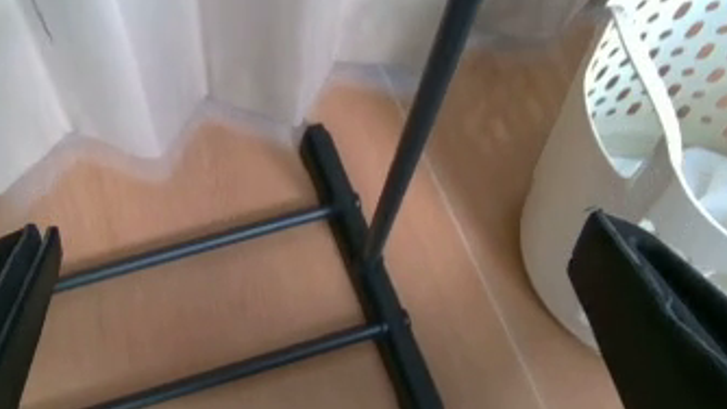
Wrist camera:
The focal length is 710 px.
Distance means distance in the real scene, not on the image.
1. How far is pixel <94, 46> from pixel <512, 397>? Roughly is fine.
Approx. 63cm.
2. How far is pixel <447, 142> from pixel <64, 7>? Roughly is fine.
Approx. 55cm.
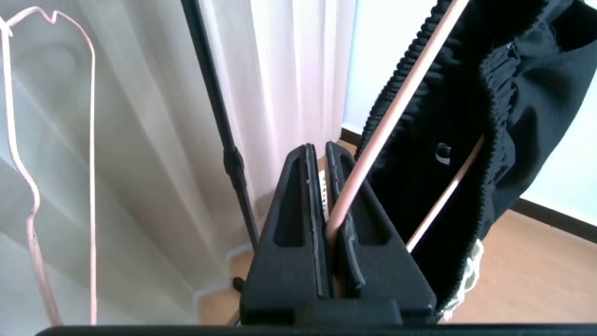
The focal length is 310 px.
3. How far is pixel <311, 63> from pixel <534, 289>? Roughly is fine.
Approx. 125cm.
4. How far is pixel <393, 20> from pixel <501, 283>? Roughly is fine.
Approx. 116cm.
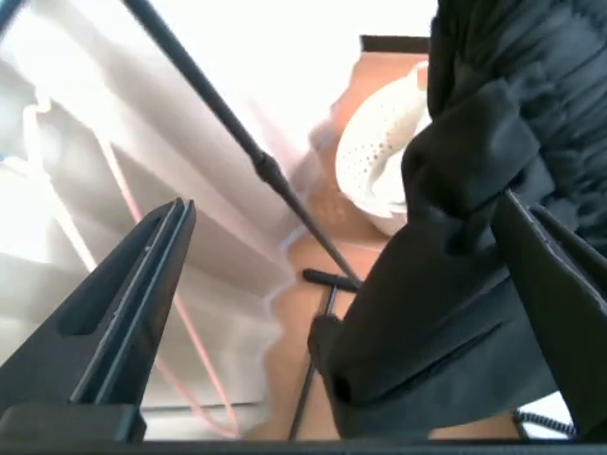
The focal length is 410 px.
5. How far is pixel <90, 178> from pixel <239, 238>? Roughly is fine.
Approx. 46cm.
6. How far is pixel <321, 199> from pixel <344, 68>? Roughly is fine.
Approx. 54cm.
